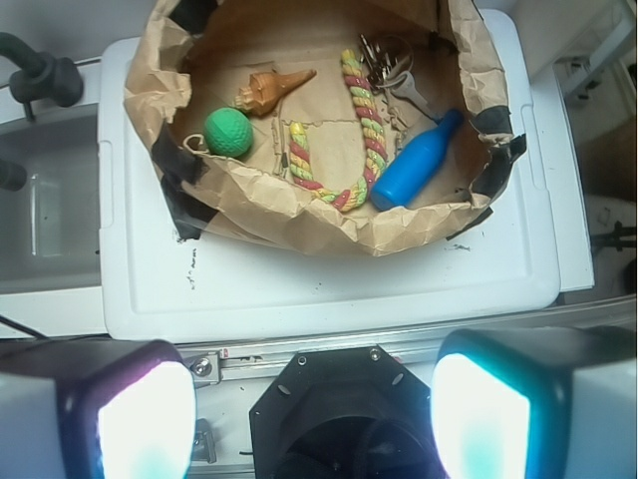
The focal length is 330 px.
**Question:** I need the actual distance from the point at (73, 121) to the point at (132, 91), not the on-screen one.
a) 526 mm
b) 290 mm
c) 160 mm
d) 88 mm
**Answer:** c

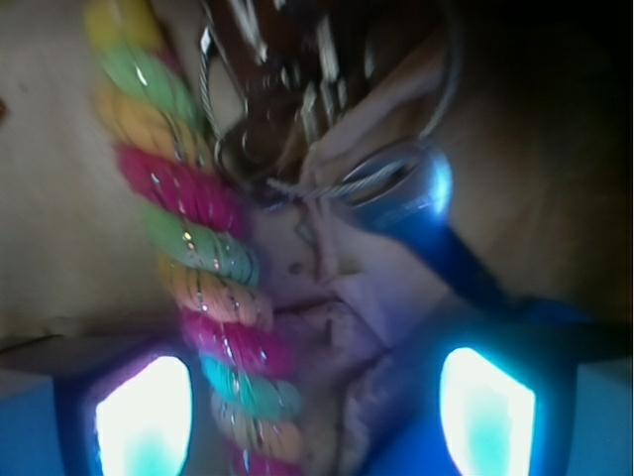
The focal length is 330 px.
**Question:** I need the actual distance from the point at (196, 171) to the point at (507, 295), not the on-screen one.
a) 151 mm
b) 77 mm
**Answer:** b

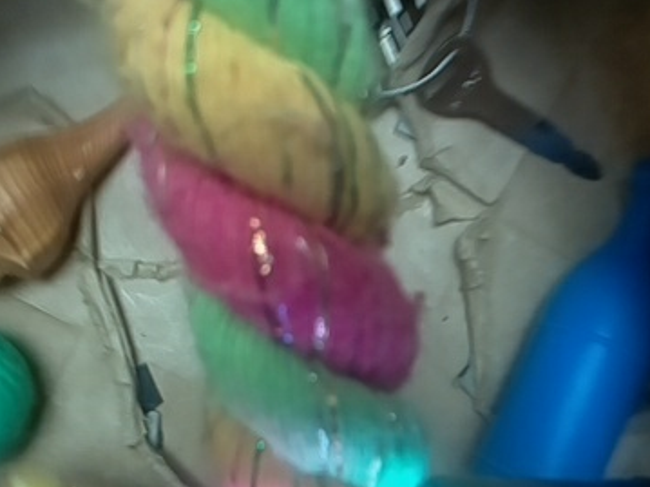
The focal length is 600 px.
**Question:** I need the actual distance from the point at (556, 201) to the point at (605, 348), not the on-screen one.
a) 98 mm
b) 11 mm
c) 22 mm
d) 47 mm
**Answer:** d

